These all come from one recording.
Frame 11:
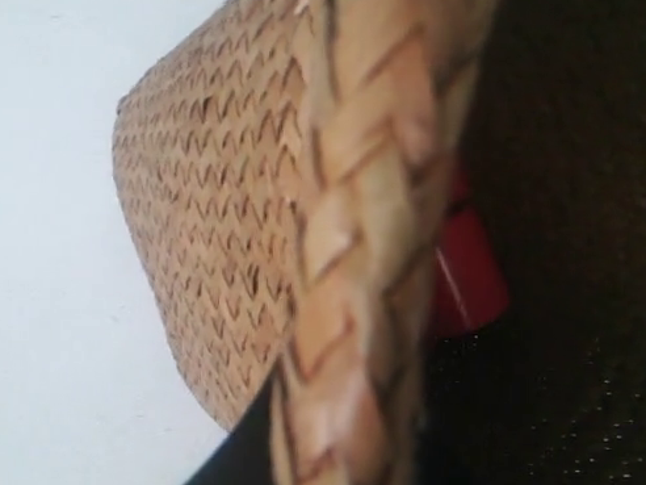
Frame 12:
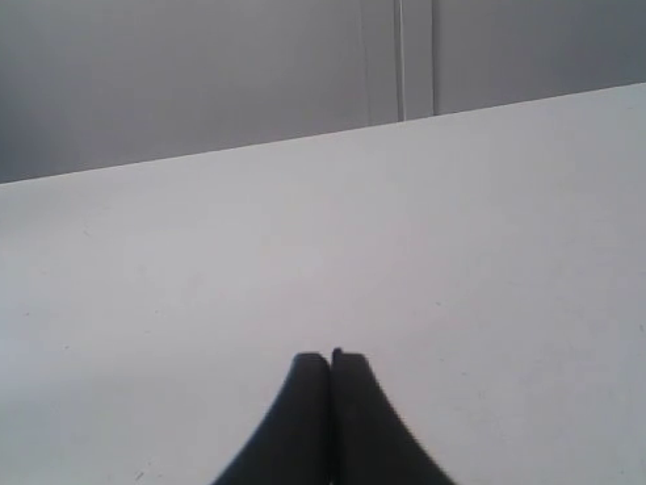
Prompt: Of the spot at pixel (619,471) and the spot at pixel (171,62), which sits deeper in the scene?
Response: spot at pixel (171,62)

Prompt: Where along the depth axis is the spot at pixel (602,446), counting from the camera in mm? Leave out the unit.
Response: 315

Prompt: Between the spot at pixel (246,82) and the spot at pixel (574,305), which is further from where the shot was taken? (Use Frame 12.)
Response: spot at pixel (246,82)

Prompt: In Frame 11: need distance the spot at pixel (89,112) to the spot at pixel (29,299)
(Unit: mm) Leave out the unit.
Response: 127

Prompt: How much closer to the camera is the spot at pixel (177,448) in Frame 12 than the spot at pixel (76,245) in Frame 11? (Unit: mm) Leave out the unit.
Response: 53

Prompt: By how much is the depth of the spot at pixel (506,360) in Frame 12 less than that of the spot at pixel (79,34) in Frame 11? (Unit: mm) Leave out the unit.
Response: 66

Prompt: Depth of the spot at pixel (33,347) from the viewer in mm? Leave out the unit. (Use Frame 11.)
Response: 371

